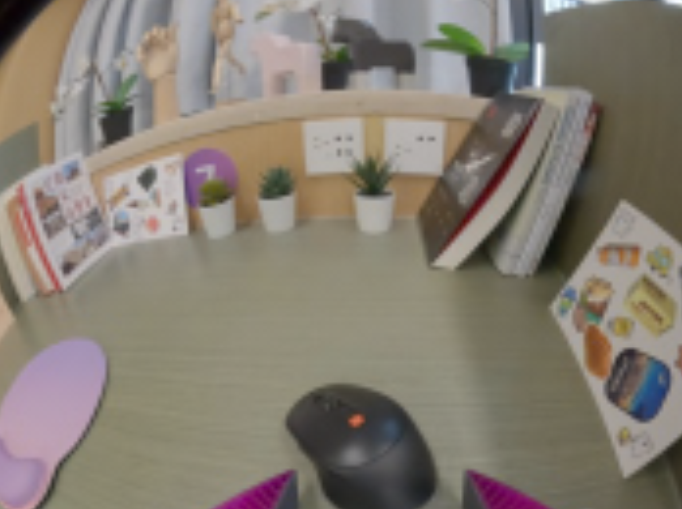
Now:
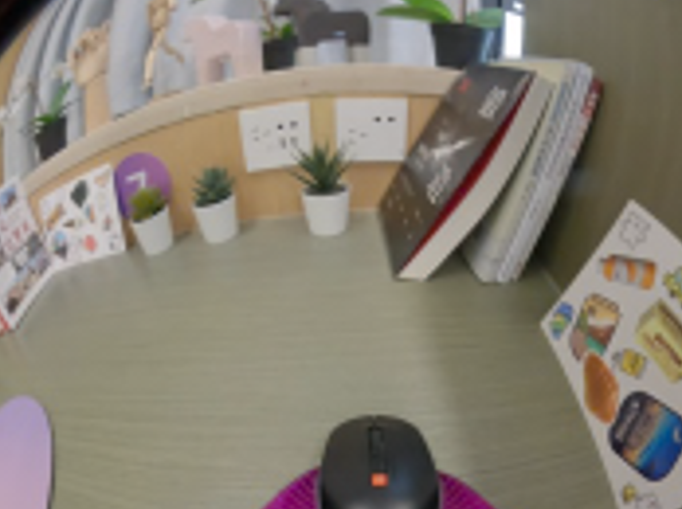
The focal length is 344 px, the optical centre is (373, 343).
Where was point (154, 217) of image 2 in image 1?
[220, 204]
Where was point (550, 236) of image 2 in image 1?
[563, 241]
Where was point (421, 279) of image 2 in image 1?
[451, 268]
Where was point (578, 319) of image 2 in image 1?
[579, 299]
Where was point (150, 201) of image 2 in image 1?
[218, 190]
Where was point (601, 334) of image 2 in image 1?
[598, 308]
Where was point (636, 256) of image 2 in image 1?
[625, 243]
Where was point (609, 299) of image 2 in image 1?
[604, 279]
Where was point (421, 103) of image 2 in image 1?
[457, 126]
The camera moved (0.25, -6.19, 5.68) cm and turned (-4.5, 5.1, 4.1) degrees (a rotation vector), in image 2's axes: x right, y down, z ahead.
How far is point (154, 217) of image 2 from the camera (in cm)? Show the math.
In image 1: (220, 204)
Lens distortion: too large to triangulate
Depth ≈ 36.6 cm
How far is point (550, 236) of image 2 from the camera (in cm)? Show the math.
In image 1: (563, 241)
Lens distortion: too large to triangulate
Depth ≈ 34.4 cm
